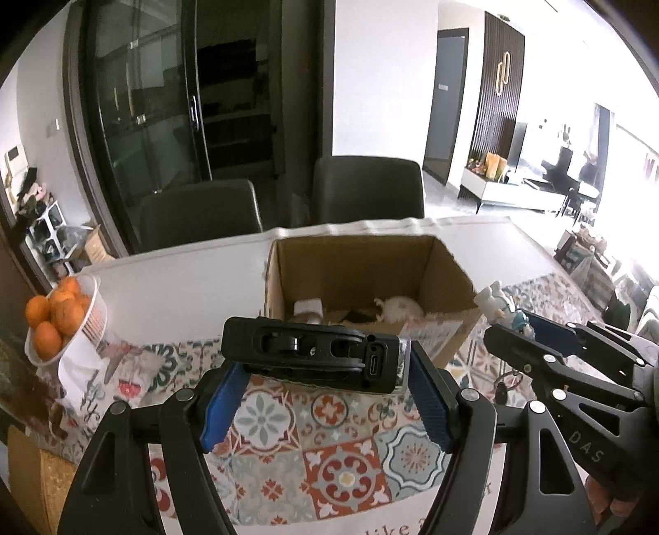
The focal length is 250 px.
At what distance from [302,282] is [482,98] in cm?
284.3

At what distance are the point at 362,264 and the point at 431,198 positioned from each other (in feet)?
8.43

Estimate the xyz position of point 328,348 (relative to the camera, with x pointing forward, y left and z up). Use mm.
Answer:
(81, 0, -23)

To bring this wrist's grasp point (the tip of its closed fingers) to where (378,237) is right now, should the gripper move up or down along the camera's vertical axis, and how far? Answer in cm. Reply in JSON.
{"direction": "up", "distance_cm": 9.3}

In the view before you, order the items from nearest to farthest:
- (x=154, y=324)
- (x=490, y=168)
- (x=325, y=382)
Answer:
(x=325, y=382)
(x=154, y=324)
(x=490, y=168)

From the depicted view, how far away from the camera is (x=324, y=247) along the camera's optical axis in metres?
0.34

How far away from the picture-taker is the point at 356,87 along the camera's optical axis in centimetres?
104.2

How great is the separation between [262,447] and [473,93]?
3134mm

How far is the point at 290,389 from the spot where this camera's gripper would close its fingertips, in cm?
24.0

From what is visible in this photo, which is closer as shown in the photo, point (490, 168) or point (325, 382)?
point (325, 382)

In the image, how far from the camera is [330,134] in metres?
1.21

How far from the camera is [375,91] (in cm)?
107.5

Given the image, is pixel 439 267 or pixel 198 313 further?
pixel 198 313

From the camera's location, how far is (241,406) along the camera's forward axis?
0.31m

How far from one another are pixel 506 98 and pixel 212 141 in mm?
2969

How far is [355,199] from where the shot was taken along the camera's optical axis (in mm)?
783

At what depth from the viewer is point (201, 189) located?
580 mm

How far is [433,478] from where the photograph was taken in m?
0.23

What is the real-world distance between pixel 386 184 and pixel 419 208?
0.479 ft

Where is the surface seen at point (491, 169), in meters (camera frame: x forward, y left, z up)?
(2.043, -1.709, 1.150)

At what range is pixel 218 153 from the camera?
1.46m

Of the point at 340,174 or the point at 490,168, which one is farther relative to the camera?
the point at 490,168

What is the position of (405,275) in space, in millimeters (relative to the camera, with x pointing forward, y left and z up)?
(388, -124, 7)

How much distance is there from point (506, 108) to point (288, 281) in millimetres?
3163

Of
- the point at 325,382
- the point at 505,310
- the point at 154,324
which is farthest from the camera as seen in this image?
the point at 154,324

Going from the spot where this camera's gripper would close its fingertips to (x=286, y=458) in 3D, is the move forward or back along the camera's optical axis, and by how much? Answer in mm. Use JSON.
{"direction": "forward", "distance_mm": 129}

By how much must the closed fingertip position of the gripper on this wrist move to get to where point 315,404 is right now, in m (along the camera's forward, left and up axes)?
(0.187, 0.015, -0.136)
